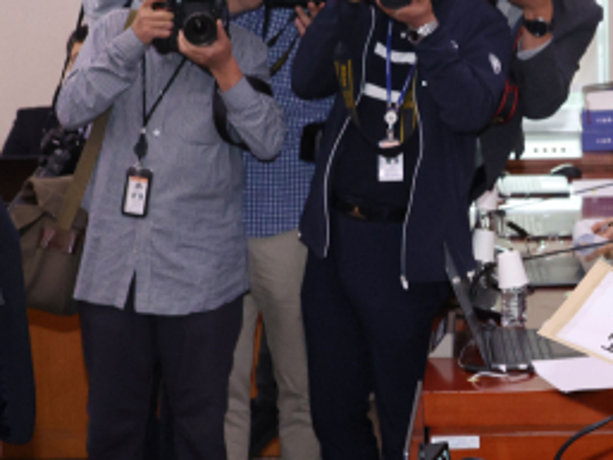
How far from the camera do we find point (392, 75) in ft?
9.53

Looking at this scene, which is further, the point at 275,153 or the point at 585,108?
the point at 585,108

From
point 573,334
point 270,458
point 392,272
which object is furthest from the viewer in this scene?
point 270,458

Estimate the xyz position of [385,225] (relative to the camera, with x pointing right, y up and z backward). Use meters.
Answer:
(0.18, 0.01, -2.87)

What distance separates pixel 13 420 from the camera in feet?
7.07

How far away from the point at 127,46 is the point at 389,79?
1.90ft

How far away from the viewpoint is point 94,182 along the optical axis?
3.03 metres

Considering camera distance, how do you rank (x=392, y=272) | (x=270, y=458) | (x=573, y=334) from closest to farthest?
(x=573, y=334), (x=392, y=272), (x=270, y=458)

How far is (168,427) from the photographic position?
10.5 feet

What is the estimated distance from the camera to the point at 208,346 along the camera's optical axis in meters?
2.92

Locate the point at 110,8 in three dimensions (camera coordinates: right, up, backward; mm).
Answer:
(-476, 541, -3148)

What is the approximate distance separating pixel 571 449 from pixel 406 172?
841mm

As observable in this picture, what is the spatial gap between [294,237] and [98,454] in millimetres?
729

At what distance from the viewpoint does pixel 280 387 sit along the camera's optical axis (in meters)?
3.39

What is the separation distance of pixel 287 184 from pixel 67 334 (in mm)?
1222

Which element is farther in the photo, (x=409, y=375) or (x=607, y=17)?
(x=607, y=17)

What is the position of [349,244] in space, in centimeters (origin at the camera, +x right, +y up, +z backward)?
(10, -3, -290)

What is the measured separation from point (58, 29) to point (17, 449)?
163 cm

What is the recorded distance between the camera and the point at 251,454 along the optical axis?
417 centimetres

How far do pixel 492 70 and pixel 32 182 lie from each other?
123 cm

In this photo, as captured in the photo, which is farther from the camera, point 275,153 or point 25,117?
point 25,117

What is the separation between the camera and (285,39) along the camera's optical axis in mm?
3265

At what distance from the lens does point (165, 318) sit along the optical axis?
2.91 m
